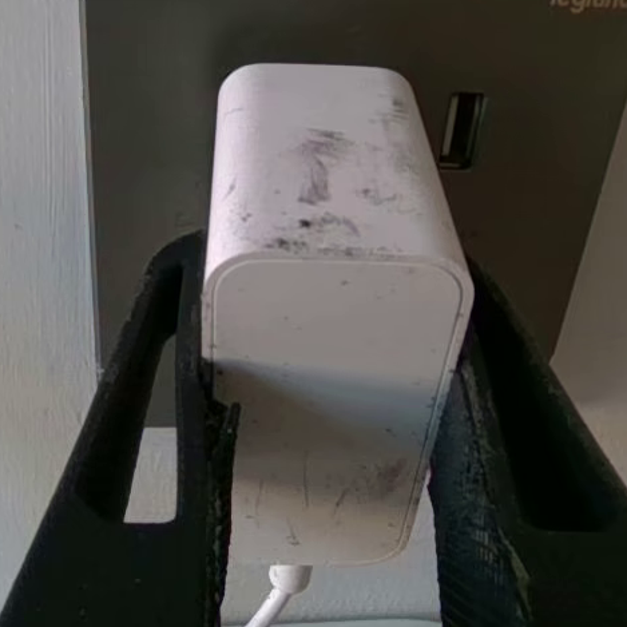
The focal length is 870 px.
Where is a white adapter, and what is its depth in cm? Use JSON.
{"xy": [336, 274], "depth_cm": 9.4}
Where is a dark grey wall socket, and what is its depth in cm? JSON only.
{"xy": [508, 27], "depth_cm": 13.0}
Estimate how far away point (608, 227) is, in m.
0.164
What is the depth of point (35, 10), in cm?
13.7
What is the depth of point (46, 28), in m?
0.138
